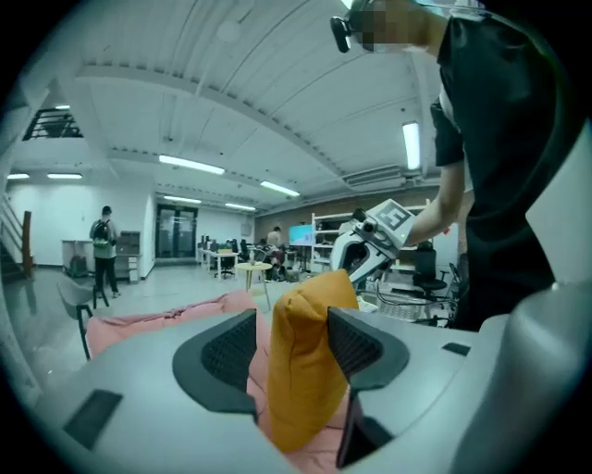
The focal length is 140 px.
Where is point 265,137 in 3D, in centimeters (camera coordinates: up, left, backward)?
(182.5, 52.0, -215.6)

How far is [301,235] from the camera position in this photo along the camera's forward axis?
4.87m

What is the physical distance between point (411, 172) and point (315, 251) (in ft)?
10.97

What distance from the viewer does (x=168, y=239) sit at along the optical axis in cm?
453.5

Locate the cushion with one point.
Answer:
(305,371)

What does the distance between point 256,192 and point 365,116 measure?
4063mm

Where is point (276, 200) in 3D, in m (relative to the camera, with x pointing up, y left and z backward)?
(1.597, 0.778, -5.600)

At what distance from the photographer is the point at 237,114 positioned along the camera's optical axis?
54.06 inches

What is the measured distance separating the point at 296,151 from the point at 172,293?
3966mm

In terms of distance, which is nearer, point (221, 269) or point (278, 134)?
point (278, 134)

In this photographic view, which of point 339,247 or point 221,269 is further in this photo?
point 221,269

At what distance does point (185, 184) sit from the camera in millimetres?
3746

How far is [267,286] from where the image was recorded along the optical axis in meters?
3.44

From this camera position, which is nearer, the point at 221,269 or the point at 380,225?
the point at 380,225

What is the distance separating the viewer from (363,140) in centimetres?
208.4

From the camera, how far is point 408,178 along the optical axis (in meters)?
2.63

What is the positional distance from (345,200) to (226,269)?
173.57 inches

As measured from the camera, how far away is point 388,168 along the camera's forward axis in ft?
8.44
